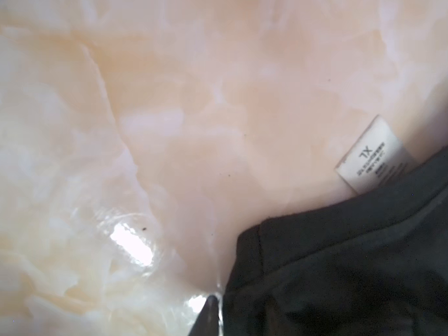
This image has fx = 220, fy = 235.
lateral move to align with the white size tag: right: 0.063 m
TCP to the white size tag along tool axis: 0.034 m
